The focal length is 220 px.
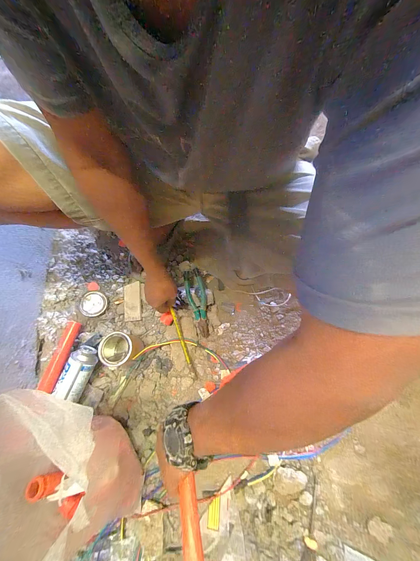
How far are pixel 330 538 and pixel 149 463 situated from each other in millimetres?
453

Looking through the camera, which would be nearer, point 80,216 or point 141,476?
point 80,216

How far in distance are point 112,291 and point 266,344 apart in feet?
1.621

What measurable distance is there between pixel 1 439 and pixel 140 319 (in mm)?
359

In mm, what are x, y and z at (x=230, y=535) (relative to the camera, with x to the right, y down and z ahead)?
(48, 588, 502)

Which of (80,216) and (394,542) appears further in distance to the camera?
(394,542)

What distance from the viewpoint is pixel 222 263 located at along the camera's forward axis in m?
0.697

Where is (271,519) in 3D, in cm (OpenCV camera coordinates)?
(14.5, 56.6, 51.5)

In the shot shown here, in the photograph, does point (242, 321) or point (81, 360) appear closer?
point (81, 360)

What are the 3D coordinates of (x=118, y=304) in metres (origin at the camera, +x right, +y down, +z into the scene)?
(-0.286, 0.073, 0.674)

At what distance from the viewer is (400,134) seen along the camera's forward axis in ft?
0.276

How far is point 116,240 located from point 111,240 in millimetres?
15

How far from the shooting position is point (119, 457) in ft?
1.531

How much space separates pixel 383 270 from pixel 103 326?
2.291 feet

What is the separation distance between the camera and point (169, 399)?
0.604 m

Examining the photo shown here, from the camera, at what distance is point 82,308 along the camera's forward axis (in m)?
0.646

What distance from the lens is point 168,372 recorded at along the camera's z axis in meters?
0.620

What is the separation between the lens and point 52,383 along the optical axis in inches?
21.61

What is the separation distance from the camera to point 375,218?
99 millimetres

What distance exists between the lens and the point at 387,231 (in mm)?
99

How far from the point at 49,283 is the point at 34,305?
70 mm
